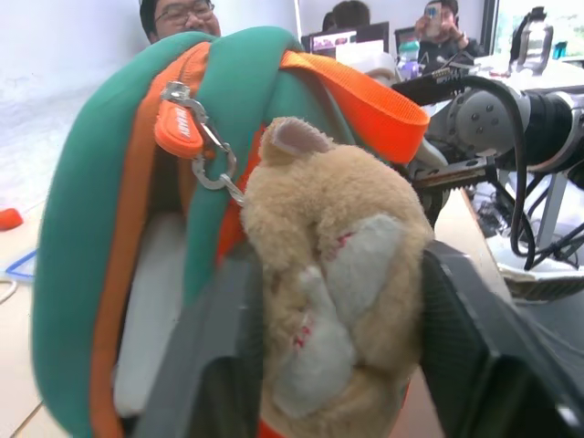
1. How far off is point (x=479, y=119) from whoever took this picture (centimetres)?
~26.3cm
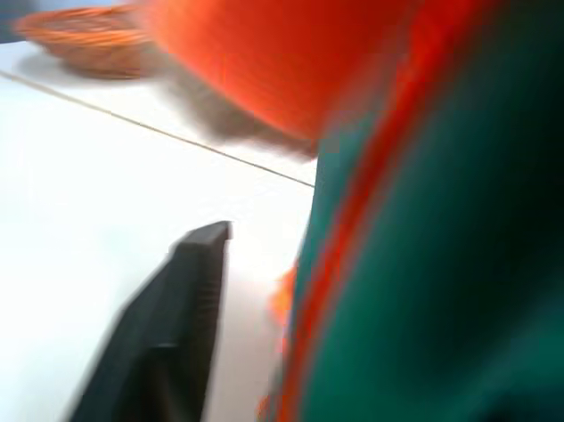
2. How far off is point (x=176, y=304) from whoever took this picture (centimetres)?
~6.5cm
